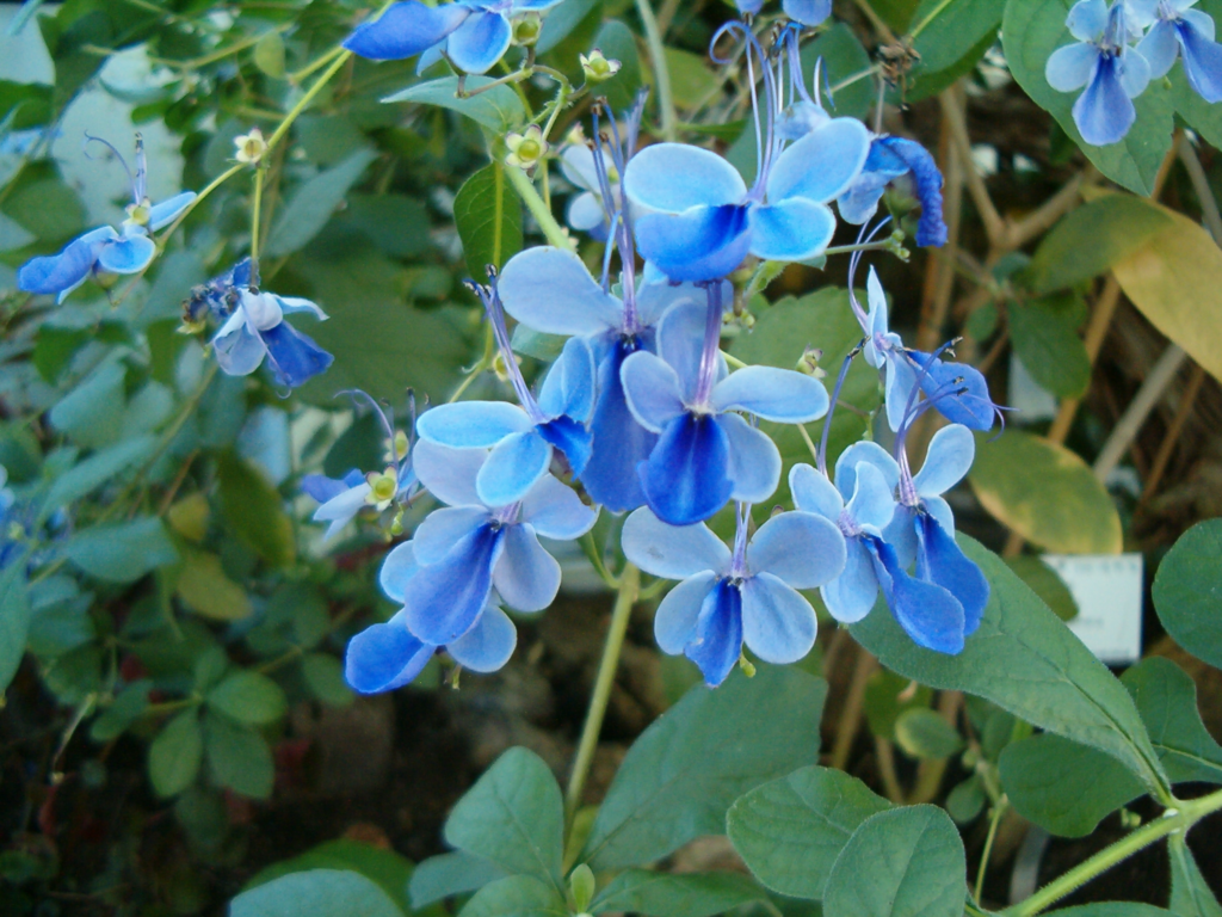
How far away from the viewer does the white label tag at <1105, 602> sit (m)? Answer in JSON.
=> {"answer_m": 0.467}
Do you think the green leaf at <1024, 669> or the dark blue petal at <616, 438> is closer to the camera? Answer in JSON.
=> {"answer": "dark blue petal"}
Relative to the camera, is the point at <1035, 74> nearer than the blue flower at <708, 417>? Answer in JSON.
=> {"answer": false}
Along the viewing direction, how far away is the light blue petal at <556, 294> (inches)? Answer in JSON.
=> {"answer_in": 8.6}
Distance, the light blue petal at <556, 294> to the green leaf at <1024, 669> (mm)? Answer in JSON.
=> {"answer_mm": 136}
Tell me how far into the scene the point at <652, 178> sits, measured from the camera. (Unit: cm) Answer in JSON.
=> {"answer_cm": 21.4}
